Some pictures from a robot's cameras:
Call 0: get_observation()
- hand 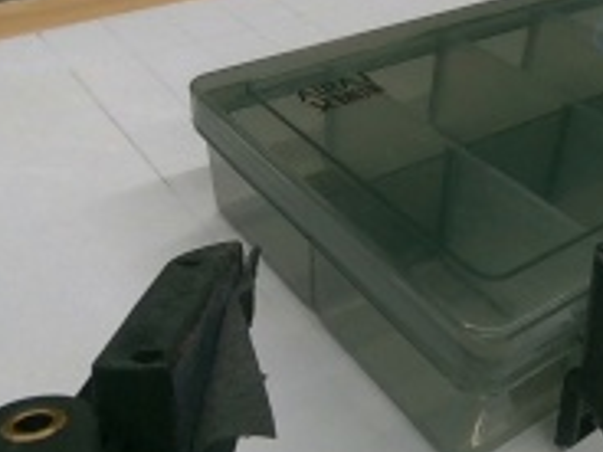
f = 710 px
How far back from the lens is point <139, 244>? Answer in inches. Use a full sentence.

The distance between the lens and point <139, 244> is 9.2 inches.

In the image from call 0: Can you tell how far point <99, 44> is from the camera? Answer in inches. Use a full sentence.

By my estimate, point <99, 44> is 14.0 inches from the camera.

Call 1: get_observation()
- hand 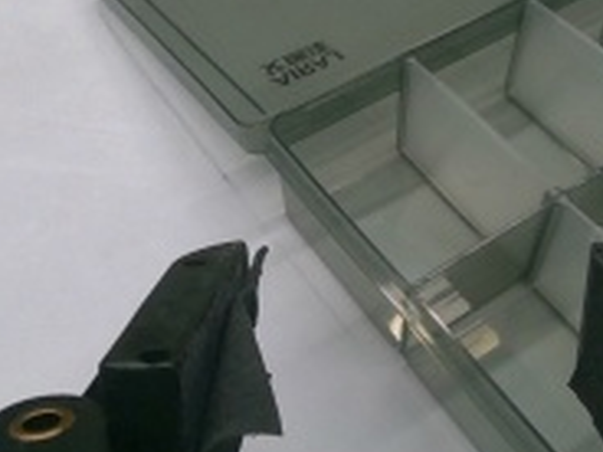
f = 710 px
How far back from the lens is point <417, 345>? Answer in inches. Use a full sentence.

The image puts point <417, 345> at a depth of 7.3 inches.

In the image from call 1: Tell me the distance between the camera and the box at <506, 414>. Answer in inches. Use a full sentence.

In camera coordinates, the box at <506, 414> has a depth of 5.8 inches.

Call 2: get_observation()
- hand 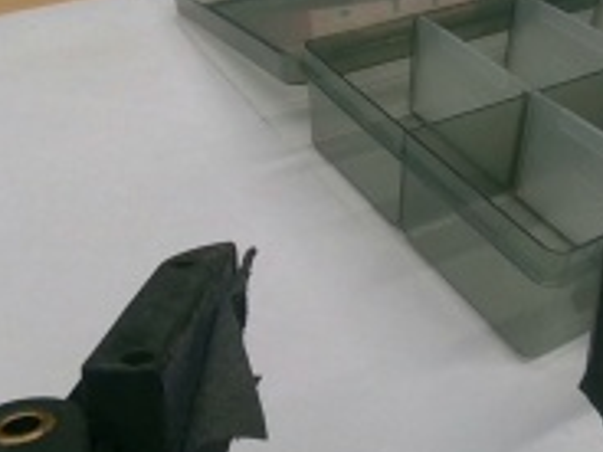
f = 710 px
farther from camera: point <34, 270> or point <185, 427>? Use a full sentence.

Of the pair point <34, 270> and point <185, 427>, the one farther out is point <34, 270>.

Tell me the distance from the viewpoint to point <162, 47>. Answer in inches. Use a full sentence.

The z-distance from the camera to point <162, 47> is 13.5 inches.

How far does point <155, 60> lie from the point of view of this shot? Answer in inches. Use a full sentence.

The scene depth at point <155, 60> is 13.1 inches.

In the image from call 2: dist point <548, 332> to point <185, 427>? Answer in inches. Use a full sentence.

Measured point to point, point <548, 332> and point <185, 427> are 5.2 inches apart.

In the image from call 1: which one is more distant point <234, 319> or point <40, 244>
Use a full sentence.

Between point <234, 319> and point <40, 244>, the more distant from the lens is point <40, 244>.

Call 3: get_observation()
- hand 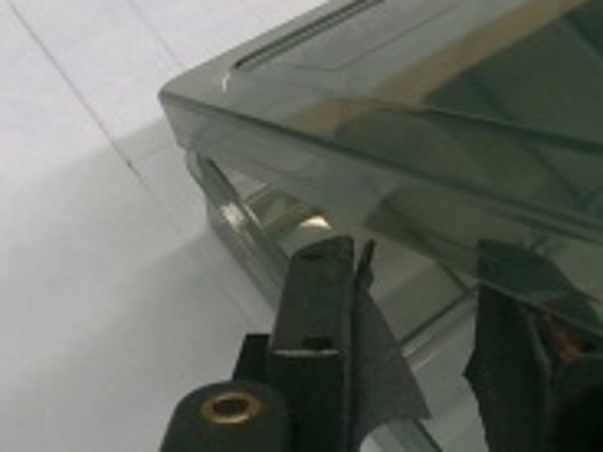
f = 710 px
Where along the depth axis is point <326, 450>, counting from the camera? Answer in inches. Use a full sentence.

The distance from the camera to point <326, 450> is 3.1 inches.

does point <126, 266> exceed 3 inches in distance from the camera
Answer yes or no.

yes

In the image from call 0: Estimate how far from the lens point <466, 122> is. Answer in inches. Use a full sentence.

Seen from the camera, point <466, 122> lies at a depth of 8.9 inches.

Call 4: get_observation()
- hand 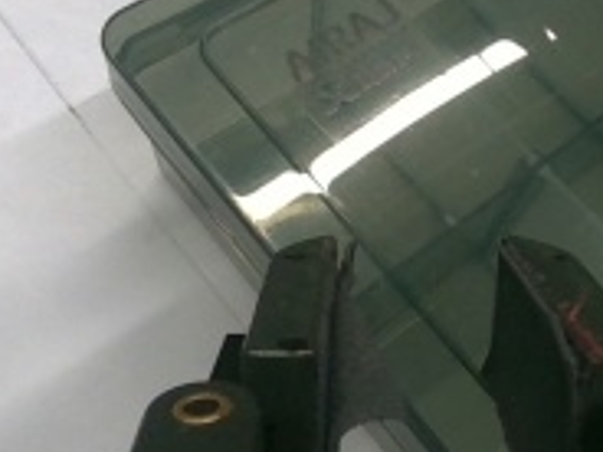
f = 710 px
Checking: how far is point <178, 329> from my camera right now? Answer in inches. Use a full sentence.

The camera is separated from point <178, 329> by 6.1 inches.

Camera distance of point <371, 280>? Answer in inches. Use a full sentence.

From where the picture was taken, point <371, 280> is about 4.4 inches away.

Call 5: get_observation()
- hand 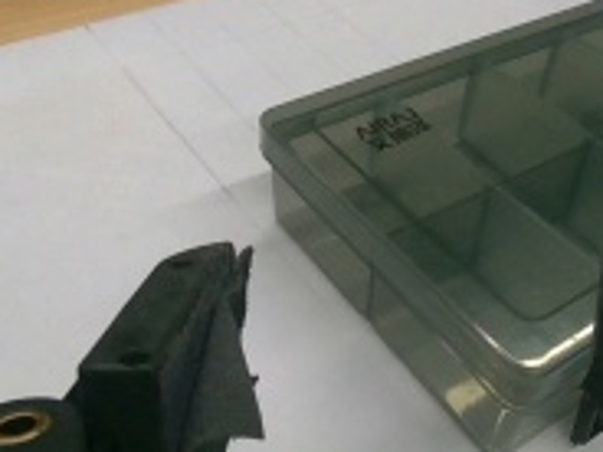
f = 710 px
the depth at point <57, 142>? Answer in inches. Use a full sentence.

Relative to the camera, point <57, 142> sits at a depth of 12.3 inches.

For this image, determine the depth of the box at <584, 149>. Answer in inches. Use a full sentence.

The distance between the lens and the box at <584, 149> is 9.8 inches.

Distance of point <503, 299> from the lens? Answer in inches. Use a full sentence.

The depth of point <503, 299> is 7.4 inches.

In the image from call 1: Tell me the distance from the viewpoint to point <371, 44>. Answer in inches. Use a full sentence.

Seen from the camera, point <371, 44> lies at a depth of 10.9 inches.

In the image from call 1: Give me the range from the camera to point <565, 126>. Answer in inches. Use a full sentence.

From the lens, point <565, 126> is about 9.3 inches away.

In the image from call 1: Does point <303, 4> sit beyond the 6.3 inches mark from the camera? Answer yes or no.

yes

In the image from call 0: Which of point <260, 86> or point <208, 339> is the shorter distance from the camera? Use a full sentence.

The nearer to the camera, of point <260, 86> and point <208, 339>, is point <208, 339>.

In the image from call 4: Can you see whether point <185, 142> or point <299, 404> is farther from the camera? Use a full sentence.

Between point <185, 142> and point <299, 404>, the greater distance from the camera belongs to point <185, 142>.

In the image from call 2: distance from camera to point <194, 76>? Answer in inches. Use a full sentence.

By my estimate, point <194, 76> is 12.6 inches from the camera.

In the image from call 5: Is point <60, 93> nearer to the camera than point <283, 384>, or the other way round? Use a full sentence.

Of point <283, 384> and point <60, 93>, the one in front from the camera's view is point <283, 384>.

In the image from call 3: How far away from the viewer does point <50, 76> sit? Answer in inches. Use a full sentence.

The camera sees point <50, 76> at a depth of 8.4 inches.

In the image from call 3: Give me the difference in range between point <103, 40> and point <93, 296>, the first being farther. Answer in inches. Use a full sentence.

Relative to the camera, point <103, 40> is deeper than point <93, 296> by 1.4 inches.

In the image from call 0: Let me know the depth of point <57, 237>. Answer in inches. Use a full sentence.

Along the camera's viewing axis, point <57, 237> is 9.3 inches out.

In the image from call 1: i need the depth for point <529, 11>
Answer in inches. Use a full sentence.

The range from the camera to point <529, 11> is 8.9 inches.

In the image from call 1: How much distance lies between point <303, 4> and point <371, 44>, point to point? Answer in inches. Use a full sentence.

Measured point to point, point <303, 4> and point <371, 44> are 1.4 inches apart.

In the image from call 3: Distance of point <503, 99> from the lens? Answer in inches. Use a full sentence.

The scene depth at point <503, 99> is 8.0 inches.

